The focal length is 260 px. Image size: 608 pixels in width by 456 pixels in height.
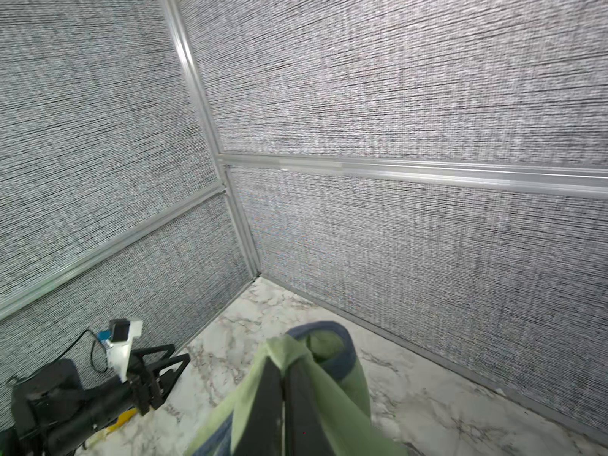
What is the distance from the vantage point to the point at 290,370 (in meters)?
0.082

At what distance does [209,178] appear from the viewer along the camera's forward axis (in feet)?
2.788

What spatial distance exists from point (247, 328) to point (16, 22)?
88.0cm

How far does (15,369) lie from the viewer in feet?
1.820

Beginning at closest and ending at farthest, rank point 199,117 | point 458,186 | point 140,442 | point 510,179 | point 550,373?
point 510,179
point 458,186
point 550,373
point 140,442
point 199,117

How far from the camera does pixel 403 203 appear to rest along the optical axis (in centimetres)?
55.5

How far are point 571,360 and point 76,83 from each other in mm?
1147

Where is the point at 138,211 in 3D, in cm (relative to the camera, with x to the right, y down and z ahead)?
(-47.5, -4.4, 69.9)

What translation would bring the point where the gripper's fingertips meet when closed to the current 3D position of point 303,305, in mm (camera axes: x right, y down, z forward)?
(1, 199, 783)

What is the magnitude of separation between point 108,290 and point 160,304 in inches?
6.52

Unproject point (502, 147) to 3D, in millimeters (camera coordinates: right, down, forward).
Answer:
(301, -116, 408)

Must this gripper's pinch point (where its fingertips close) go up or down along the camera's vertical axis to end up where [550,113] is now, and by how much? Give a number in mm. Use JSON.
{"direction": "up", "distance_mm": 191}

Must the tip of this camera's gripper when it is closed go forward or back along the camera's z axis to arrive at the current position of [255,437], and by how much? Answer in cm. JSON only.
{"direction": "back", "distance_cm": 3.6}

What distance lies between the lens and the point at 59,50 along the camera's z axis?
19.93 inches

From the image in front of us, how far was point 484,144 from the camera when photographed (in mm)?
419

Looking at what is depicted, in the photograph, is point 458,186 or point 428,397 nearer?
point 458,186

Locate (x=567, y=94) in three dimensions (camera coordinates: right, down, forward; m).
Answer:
(0.333, -0.159, 0.343)

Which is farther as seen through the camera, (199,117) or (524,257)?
(199,117)

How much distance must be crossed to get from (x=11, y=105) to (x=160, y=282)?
52.6cm

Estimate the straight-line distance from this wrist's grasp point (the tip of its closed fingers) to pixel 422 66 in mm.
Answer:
469

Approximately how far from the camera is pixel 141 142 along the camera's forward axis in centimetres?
66.9

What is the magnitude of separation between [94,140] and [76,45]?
0.634 feet

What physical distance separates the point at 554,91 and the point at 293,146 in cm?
46.2

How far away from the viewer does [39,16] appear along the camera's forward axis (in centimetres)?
47.3

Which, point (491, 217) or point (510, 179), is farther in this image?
point (491, 217)

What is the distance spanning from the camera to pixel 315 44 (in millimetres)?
488

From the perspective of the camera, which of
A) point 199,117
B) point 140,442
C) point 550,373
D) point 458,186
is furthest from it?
point 199,117
